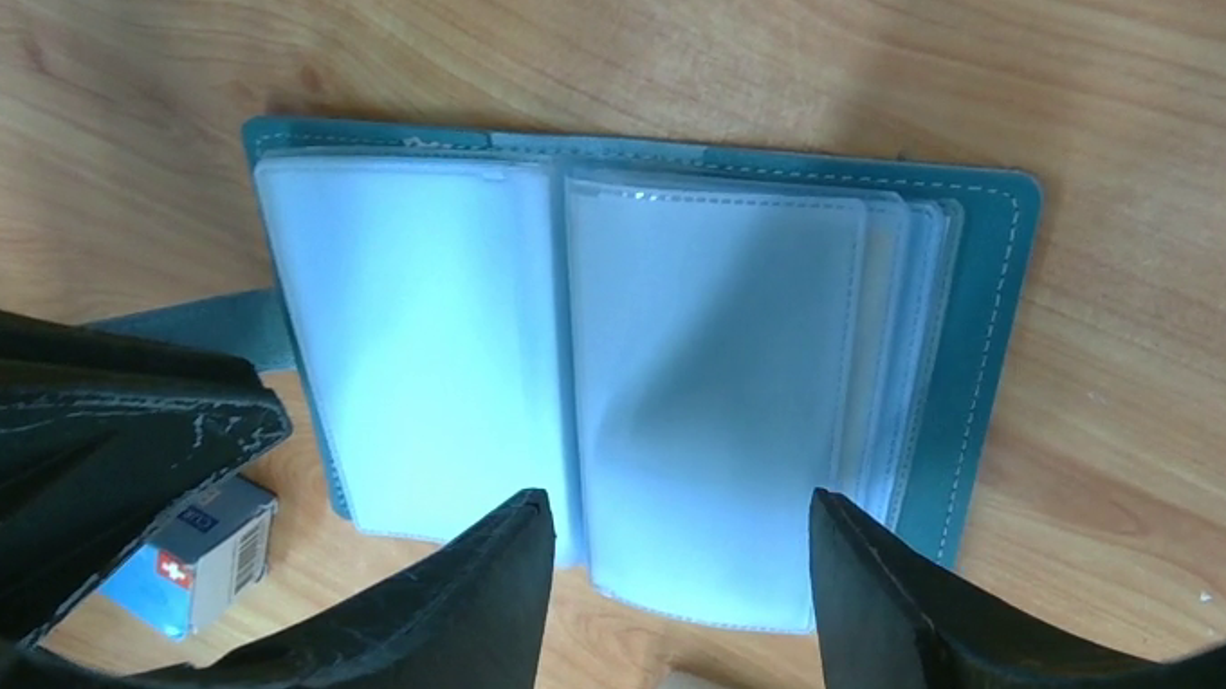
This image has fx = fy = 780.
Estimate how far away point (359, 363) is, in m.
0.169
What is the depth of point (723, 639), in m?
0.199
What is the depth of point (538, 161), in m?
0.146
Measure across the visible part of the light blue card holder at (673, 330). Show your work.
Real span ≈ 17.9 cm
Edge pixels: (181, 342), (990, 408)
Apparent span = √((990 − 181)² + (408 − 342)²) = 812 px
